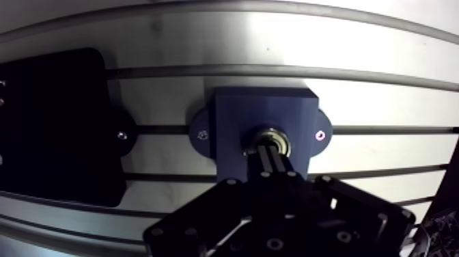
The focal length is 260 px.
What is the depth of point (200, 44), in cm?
18.6
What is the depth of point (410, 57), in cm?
18.1
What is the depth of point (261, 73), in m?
0.200
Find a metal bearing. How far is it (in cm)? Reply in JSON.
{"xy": [281, 139], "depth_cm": 18.3}
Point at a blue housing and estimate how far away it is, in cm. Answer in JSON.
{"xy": [267, 109], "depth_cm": 18.3}
